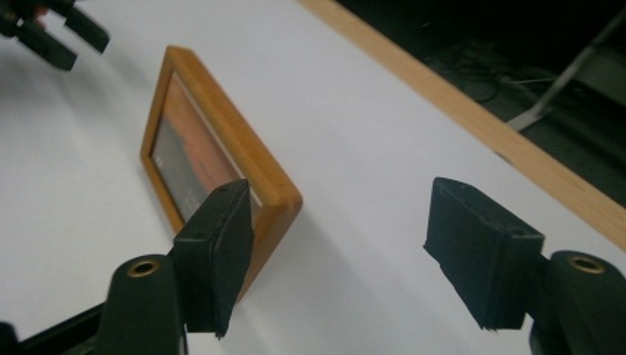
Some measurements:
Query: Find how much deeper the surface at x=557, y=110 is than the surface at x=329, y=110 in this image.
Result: 47.8 inches
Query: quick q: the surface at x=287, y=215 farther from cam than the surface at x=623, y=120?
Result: no
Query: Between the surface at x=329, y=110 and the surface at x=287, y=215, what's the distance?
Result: 9.5 inches
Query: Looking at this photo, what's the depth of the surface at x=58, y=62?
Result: 11.2 inches
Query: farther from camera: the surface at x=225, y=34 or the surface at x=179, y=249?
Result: the surface at x=225, y=34
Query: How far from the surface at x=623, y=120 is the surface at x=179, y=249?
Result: 89.2 inches
